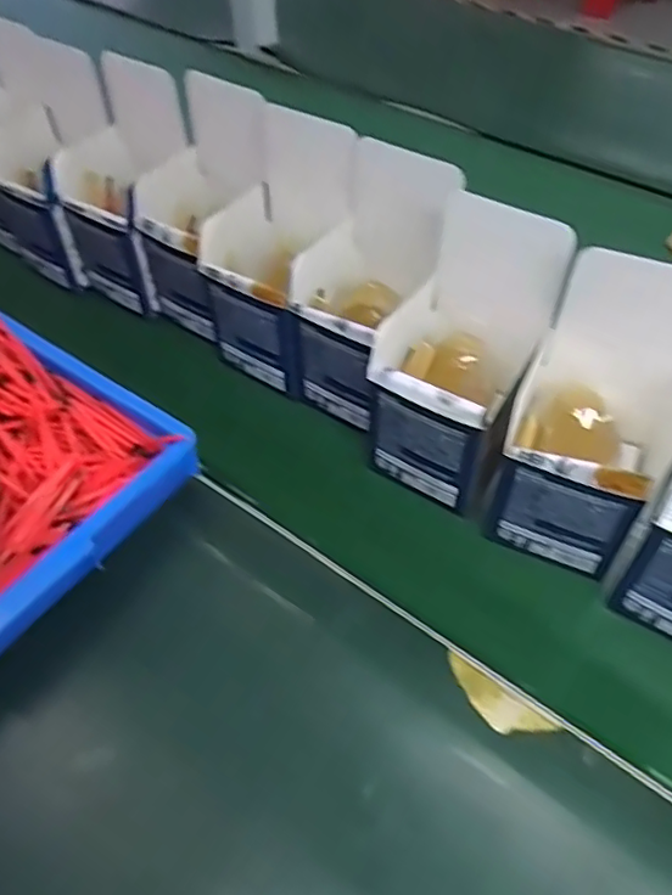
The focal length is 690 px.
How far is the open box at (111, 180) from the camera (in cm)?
60.2
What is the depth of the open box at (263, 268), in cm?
52.2
